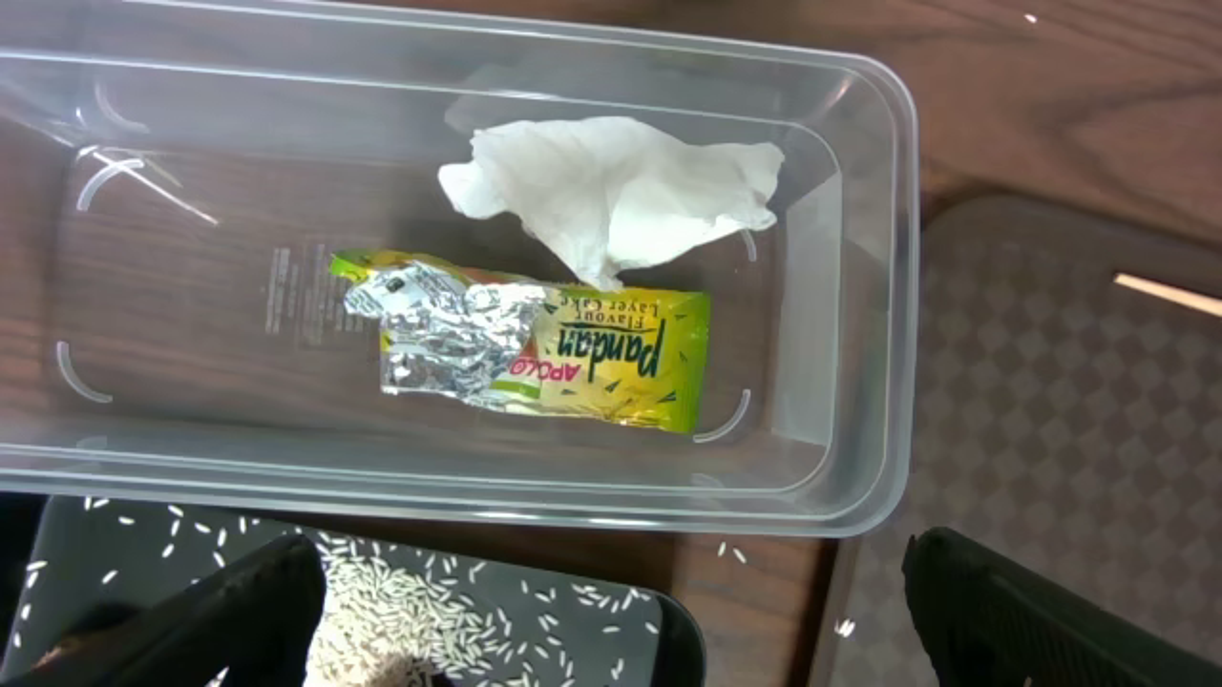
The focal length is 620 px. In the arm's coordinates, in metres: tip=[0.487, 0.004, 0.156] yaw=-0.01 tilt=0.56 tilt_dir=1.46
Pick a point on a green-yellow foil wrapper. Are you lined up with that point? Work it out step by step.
Green-yellow foil wrapper: pixel (608, 365)
Spot straight below the gripper: (595, 501)
Error right in the picture ≈ 0.008 m
Error up in the picture ≈ 0.041 m
Picture right, in the arm's axes = (cos(yaw), sin(yaw)) = (cos(-0.01), sin(-0.01)) = (1.000, -0.010)
Picture up, in the arm's axes = (-sin(yaw), cos(yaw)) = (0.010, 1.000)
Move = error right × picture right + error up × picture up = 0.008 × (1.000, -0.010) + 0.041 × (0.010, 1.000) = (0.008, 0.041) m
Target = tip + move = (0.487, 0.004) + (0.008, 0.041) = (0.495, 0.045) m
Length of the move = √(0.008² + 0.041²) = 0.042 m
Lined up (within 0.02 m)? 0.042 ≥ 0.02, so no
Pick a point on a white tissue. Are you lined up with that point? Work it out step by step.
White tissue: pixel (625, 197)
Spot straight below the gripper: (595, 501)
Error right in the picture ≈ 0.010 m
Error up in the picture ≈ 0.094 m
Picture right, in the arm's axes = (cos(yaw), sin(yaw)) = (cos(-0.01), sin(-0.01)) = (1.000, -0.010)
Picture up, in the arm's axes = (-sin(yaw), cos(yaw)) = (0.010, 1.000)
Move = error right × picture right + error up × picture up = 0.010 × (1.000, -0.010) + 0.094 × (0.010, 1.000) = (0.011, 0.094) m
Target = tip + move = (0.487, 0.004) + (0.011, 0.094) = (0.498, 0.098) m
Length of the move = √(0.011² + 0.094²) = 0.095 m
Lined up (within 0.02 m)? 0.095 ≥ 0.02, so no
